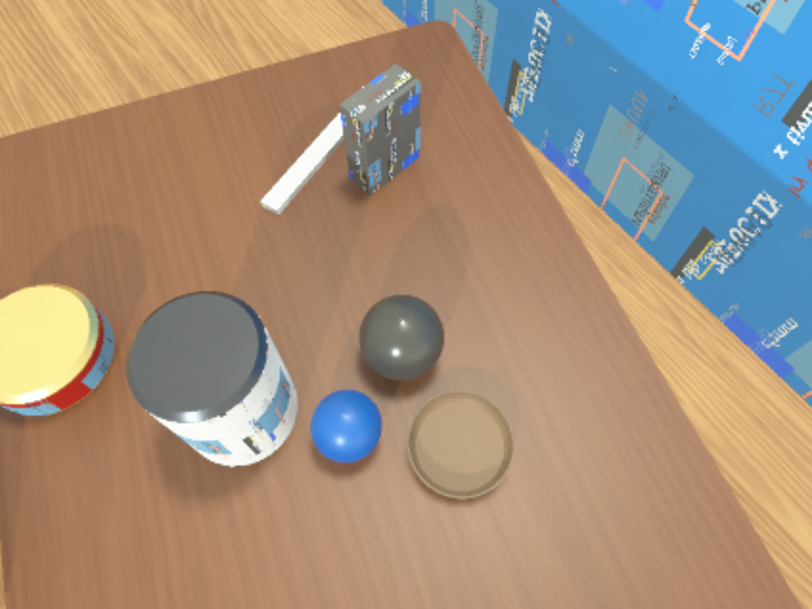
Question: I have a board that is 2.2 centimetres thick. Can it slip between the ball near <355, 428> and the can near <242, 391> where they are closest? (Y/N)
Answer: N.

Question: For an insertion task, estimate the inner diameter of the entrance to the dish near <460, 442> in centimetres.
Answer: 6.6

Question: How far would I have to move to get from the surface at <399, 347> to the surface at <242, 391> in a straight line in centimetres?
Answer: 10.7

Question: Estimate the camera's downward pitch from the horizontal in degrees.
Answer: 64

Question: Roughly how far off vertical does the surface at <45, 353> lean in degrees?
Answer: 90

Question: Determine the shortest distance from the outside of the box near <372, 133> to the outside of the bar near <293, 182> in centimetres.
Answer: 2.7

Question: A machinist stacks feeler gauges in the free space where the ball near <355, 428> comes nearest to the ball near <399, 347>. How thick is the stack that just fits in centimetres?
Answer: 1.7

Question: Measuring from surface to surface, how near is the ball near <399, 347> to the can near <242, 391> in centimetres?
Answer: 4.9

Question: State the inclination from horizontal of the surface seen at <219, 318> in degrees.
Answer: 0

